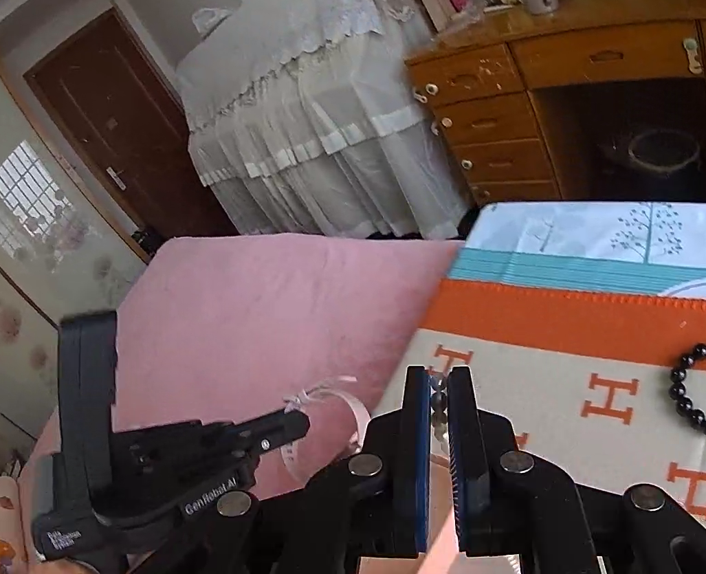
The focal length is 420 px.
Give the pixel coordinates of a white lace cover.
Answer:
(305, 80)

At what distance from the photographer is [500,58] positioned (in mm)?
1081

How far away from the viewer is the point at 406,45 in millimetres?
1435

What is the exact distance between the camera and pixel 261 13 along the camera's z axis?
165.1 centimetres

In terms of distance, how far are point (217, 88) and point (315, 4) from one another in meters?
0.995

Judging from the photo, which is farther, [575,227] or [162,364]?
[162,364]

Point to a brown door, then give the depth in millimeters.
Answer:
[106,128], 2992 millimeters

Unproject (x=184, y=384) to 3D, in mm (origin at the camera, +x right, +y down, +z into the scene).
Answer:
(-489, 275, 1106)

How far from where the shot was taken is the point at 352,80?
56.49 inches

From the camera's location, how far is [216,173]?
2691mm

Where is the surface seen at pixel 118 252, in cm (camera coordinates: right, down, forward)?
(-194.4, -25.5, 303.7)

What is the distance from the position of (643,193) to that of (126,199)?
369.5 centimetres

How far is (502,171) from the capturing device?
1419mm

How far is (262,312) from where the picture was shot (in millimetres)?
1069

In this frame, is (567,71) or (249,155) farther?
(249,155)

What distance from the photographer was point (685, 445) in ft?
0.846

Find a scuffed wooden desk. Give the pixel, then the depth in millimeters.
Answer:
(614, 60), 850 millimeters

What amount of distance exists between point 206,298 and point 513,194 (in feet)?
3.817

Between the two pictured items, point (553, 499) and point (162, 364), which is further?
point (162, 364)

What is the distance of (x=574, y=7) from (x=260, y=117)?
60.40 inches
